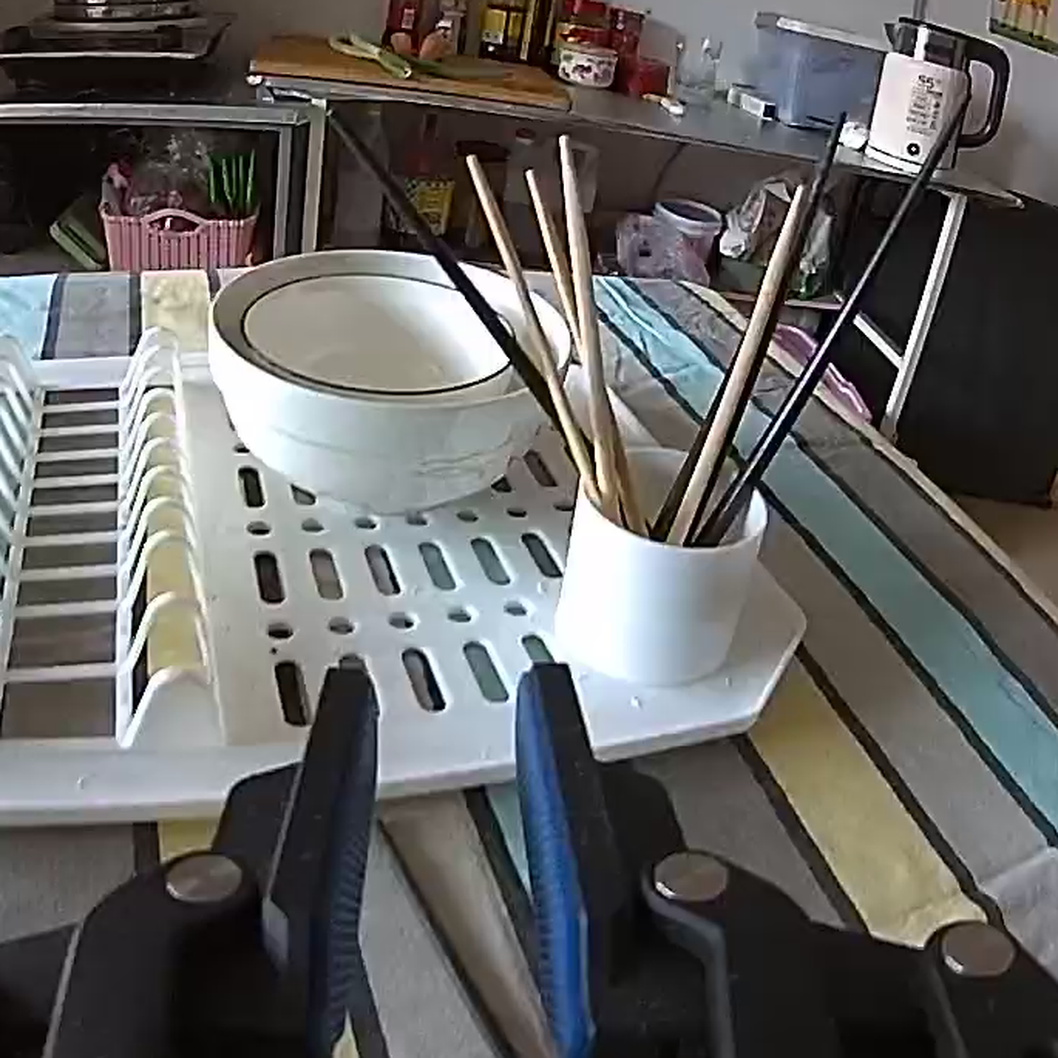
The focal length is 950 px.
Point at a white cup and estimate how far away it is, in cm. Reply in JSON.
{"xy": [647, 610], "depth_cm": 31.1}
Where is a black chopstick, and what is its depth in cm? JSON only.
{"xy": [783, 422], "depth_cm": 32.1}
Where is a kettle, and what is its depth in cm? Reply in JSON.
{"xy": [921, 87], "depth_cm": 122.4}
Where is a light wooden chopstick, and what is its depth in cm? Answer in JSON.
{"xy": [578, 450], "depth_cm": 31.9}
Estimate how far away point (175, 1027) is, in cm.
6.0
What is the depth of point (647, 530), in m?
0.345
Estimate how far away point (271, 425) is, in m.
0.360
